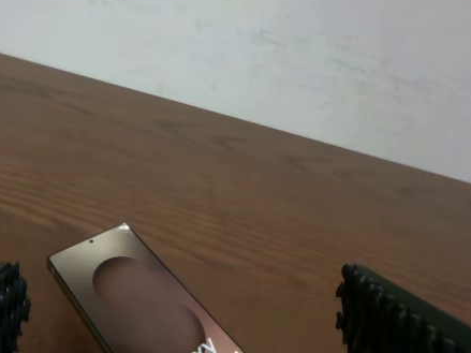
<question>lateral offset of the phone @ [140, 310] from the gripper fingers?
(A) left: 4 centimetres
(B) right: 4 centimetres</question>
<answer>A</answer>
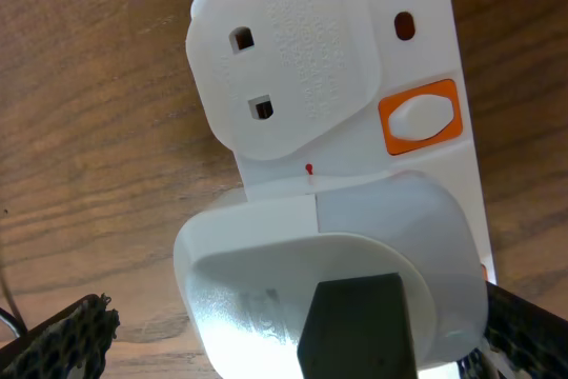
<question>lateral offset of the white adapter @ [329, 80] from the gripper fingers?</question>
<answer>Right: 2 centimetres.</answer>
